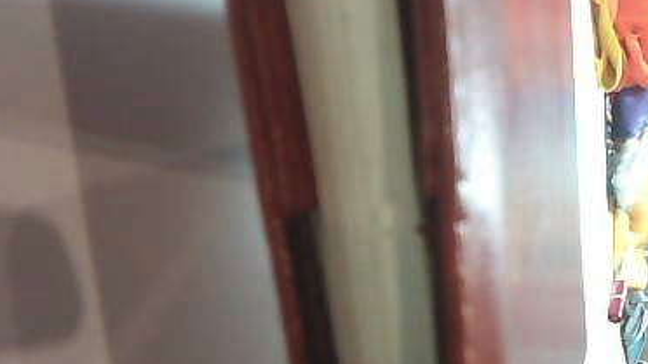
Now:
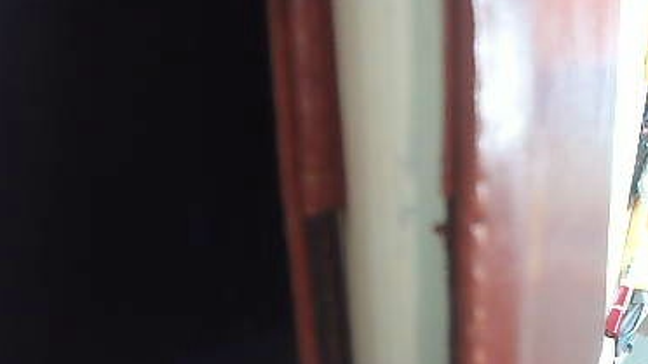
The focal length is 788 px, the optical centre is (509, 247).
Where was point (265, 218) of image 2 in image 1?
out of view
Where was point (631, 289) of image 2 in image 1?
[626, 285]
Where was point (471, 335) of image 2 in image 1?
moved
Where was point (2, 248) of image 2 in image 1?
out of view
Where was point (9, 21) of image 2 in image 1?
out of view
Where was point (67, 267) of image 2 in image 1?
out of view
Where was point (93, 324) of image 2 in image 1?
out of view
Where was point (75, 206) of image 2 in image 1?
out of view
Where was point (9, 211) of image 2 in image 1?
out of view
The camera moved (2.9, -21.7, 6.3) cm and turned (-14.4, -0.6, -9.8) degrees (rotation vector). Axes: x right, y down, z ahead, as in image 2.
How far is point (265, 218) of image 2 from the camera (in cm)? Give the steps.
Match in image 1: out of view, so can't triangulate
Estimated depth: about 12.2 cm
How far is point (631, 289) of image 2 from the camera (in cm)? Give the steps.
Match in image 1: (626, 285)
Lens distortion: small
With the camera's turn undone = (626, 285) rotated by (14.4, 0.6, 9.8) degrees = (645, 106)
Disparity in y = 106 - 289 = -183 px
Pixels from centre = 106 - 247 = -141 px
Depth = (focal length * move down - pixels from centre * move ahead) / disparity = (788 * (-21.7) - (-141) * 6.3) / (-183) = (-17099.6 - (-888.3)) / (-183) = -16211.3 / (-183) = 88.6 cm
